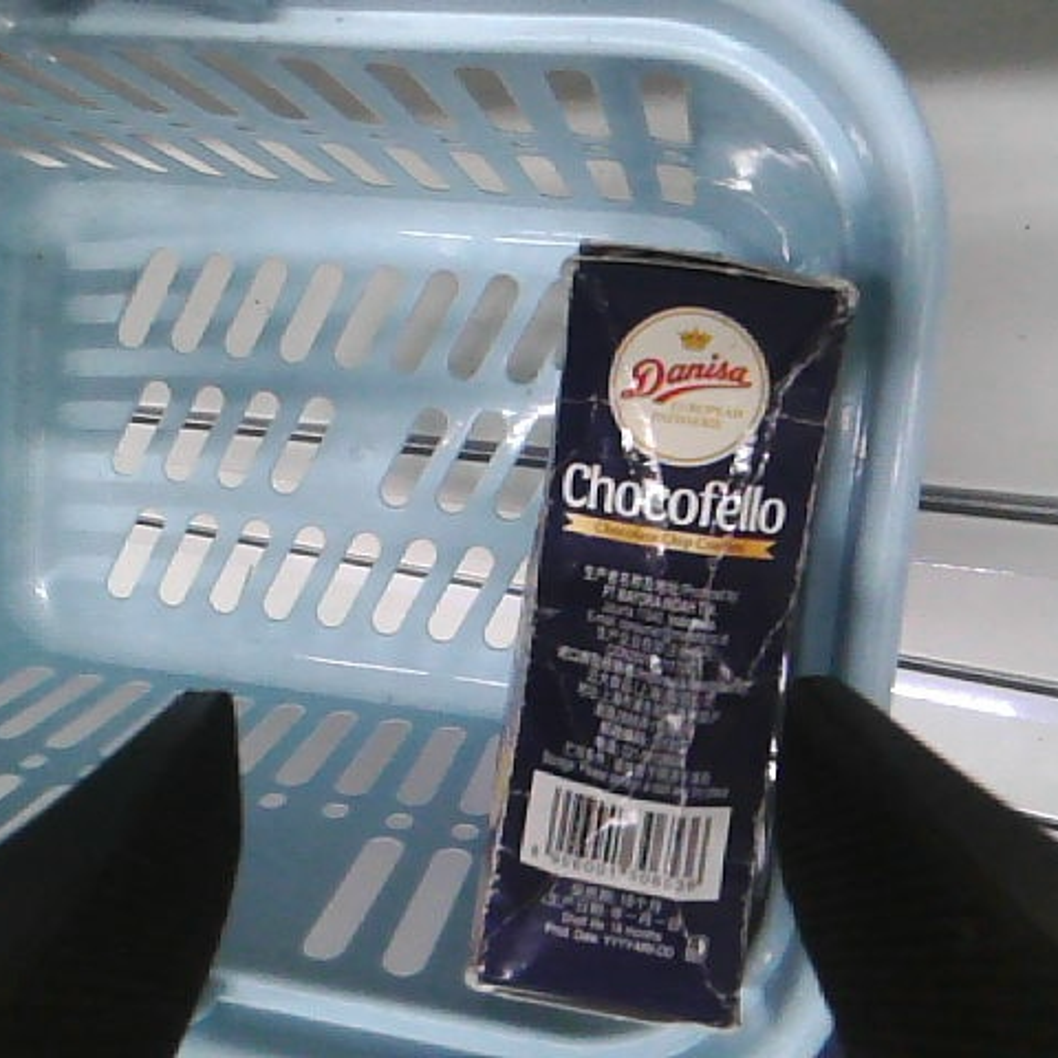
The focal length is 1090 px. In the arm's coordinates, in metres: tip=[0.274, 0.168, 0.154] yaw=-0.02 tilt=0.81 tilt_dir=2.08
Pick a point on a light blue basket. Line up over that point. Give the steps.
Light blue basket: pixel (181, 307)
Going straight down, the gripper lands at: (656, 786)
Offset right in the image: about -0.174 m
Offset up in the image: about 0.149 m
Image right, in the arm's axes = (cos(yaw), sin(yaw)) = (cos(-0.02), sin(-0.02)) = (1.000, -0.020)
Image up, in the arm's axes = (-sin(yaw), cos(yaw)) = (0.020, 1.000)
Move = offset right * image right + offset up * image up = -0.174 * (1.000, -0.020) + 0.149 * (0.020, 1.000) = (-0.171, 0.152) m
Goal = tip + move = (0.274, 0.168) + (-0.171, 0.152) = (0.103, 0.320) m
Distance to move = sqrt((-0.171)^2 + 0.152^2) = 0.229 m
Lined up before the move (within 0.02 m)? 0.229 >= 0.02, so no
